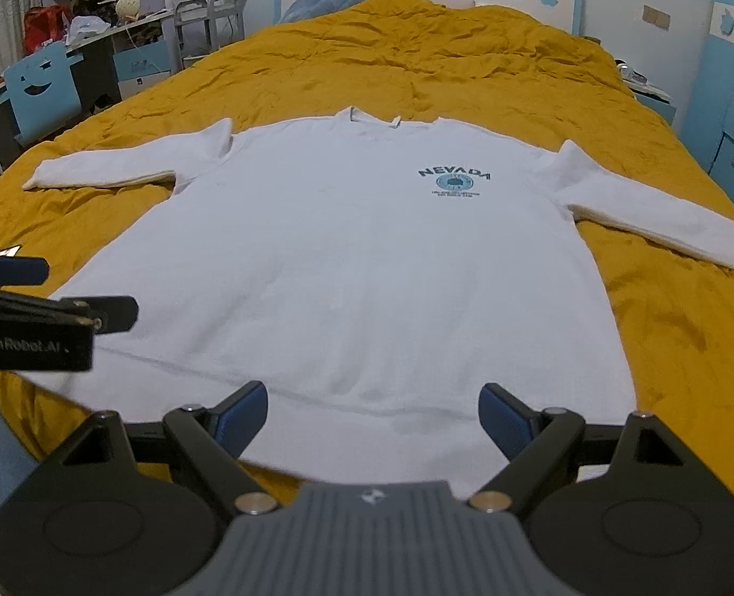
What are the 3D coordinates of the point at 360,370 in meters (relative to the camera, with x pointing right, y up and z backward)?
(-0.004, -0.046, -0.253)

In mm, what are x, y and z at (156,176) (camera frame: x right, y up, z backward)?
(-305, 174, -502)

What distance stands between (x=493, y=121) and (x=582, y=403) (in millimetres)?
598

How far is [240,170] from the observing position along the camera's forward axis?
20.19 inches

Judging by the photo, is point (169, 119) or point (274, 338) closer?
point (274, 338)

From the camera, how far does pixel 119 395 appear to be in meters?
0.23

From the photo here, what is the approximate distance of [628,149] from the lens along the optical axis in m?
0.62

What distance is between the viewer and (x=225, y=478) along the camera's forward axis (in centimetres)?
6.4

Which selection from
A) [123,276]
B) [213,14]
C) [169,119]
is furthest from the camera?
[213,14]

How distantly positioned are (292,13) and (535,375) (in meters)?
1.70

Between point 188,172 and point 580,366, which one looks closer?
point 580,366

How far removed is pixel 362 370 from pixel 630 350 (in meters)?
0.21

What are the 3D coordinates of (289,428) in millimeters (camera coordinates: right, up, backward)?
(-45, -76, -223)

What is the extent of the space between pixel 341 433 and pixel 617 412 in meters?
0.17

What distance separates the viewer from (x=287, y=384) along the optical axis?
24.2 cm

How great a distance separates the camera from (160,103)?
813mm

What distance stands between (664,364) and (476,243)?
21.0 cm

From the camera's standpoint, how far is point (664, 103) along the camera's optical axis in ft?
4.19

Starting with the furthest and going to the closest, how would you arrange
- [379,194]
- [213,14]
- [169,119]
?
[213,14] → [169,119] → [379,194]

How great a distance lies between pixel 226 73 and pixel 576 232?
3.414 ft

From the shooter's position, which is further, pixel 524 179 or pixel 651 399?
pixel 524 179

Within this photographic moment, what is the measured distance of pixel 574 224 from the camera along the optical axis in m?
0.42

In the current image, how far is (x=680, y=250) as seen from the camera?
392 millimetres
